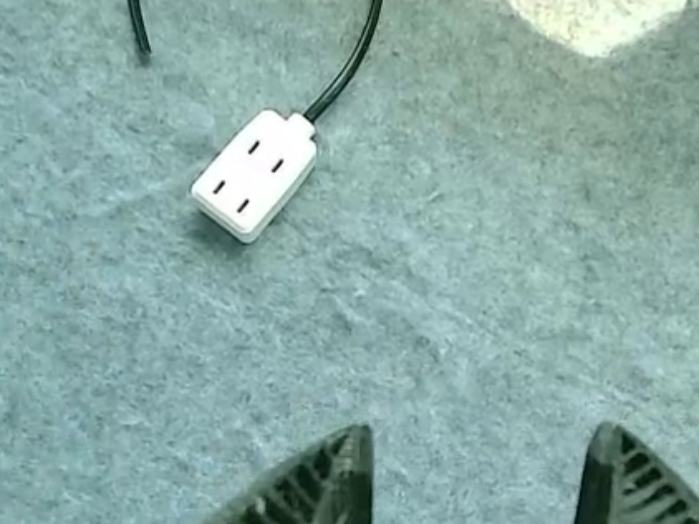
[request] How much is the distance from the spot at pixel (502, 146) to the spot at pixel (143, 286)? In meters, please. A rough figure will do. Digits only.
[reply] 0.16
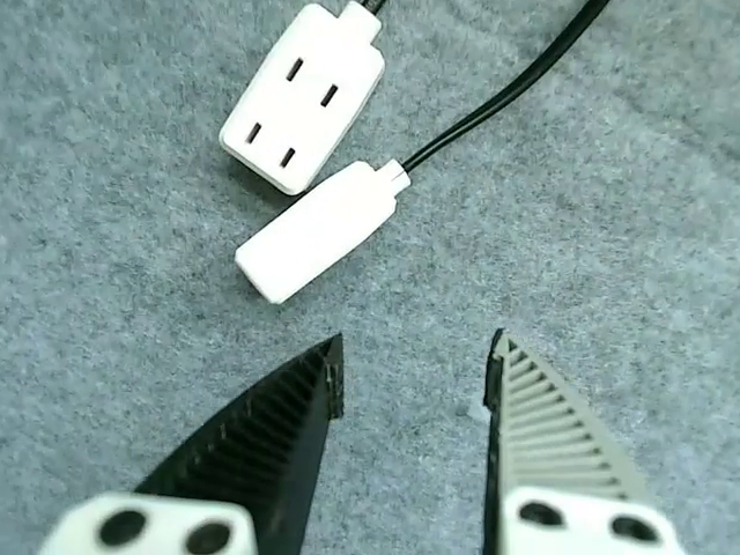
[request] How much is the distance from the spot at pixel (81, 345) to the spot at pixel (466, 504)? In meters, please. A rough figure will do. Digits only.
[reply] 0.16
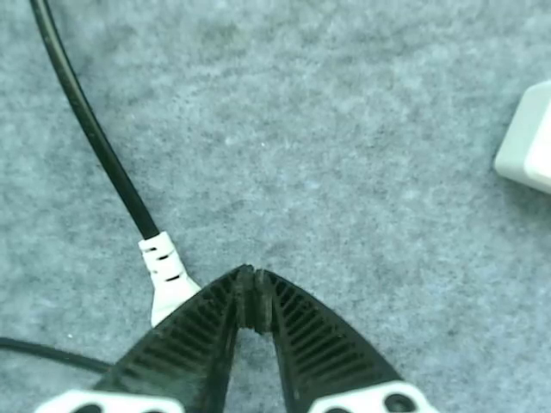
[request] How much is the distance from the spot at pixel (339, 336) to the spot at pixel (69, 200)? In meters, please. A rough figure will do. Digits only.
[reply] 0.10
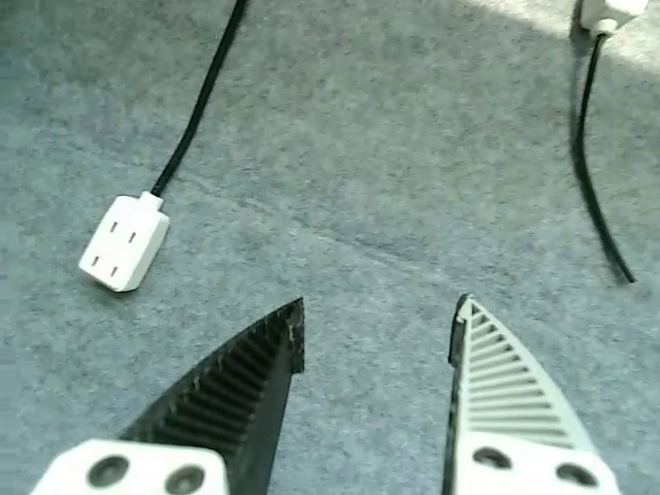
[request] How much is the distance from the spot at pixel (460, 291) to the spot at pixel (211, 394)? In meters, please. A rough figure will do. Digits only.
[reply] 0.19
